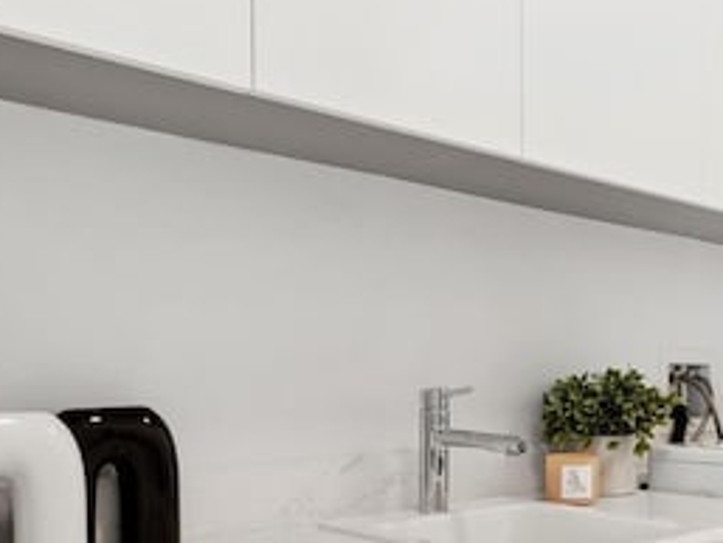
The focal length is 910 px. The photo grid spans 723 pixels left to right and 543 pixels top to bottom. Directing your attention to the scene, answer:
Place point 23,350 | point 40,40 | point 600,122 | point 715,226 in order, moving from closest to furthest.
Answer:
point 40,40, point 23,350, point 600,122, point 715,226

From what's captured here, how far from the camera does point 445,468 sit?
156 centimetres

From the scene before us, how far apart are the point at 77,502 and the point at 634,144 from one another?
1.02 m

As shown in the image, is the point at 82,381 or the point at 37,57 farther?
the point at 82,381

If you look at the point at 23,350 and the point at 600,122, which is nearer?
the point at 23,350

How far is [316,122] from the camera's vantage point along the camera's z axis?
129 cm

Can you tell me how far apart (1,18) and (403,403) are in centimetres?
89

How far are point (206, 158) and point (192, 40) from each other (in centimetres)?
38

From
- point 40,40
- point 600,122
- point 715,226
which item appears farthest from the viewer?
point 715,226

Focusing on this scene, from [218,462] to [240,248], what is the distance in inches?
12.9

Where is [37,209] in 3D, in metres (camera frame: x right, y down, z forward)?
(-0.41, -0.07, 1.29)

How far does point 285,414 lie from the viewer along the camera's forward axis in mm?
1473

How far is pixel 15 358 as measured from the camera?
4.10ft

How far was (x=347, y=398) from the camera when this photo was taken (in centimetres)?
154

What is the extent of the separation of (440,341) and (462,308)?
0.09 meters

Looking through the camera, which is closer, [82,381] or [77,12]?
[77,12]

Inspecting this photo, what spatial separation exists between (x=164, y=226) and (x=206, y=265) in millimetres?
82

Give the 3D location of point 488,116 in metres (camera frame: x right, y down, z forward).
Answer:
(0.19, -0.22, 1.33)

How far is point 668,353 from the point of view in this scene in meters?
2.11

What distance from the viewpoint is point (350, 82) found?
1.20 m

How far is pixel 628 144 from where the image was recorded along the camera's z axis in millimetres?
1519

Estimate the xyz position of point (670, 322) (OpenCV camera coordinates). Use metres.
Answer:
(0.76, 0.12, 2.13)

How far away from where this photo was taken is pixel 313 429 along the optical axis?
1500 millimetres
